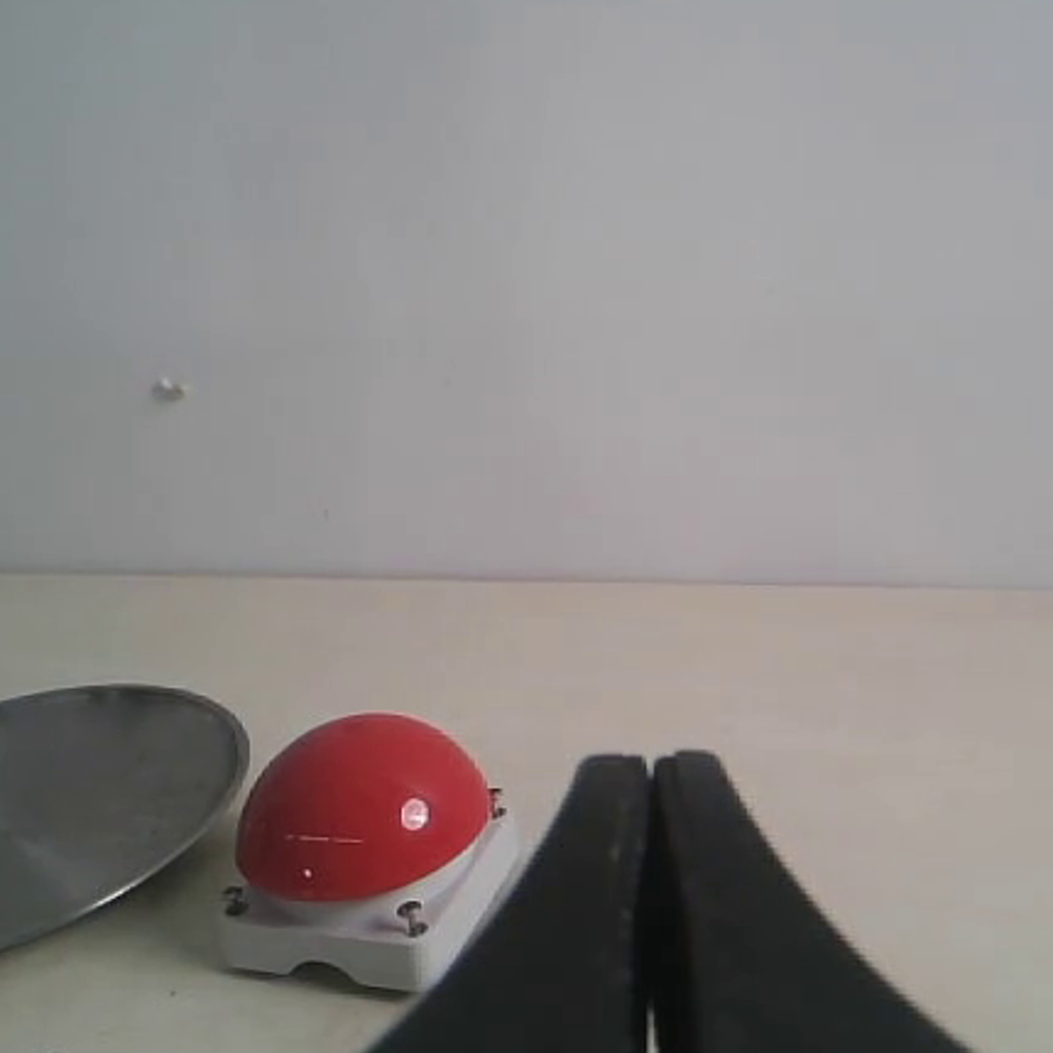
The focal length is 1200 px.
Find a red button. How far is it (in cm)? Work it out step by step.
Position in the image: (373, 799)
Endpoints: (243, 808), (490, 808)
Size in the image = 490 − 243 = 247 px
True size ≈ 8.8 cm
Distance = focal length × true size ÷ size in the image = 1200 × 8.8 ÷ 247 = 42.8 cm
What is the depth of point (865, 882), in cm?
45.8
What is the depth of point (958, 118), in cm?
60.4
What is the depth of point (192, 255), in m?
0.706
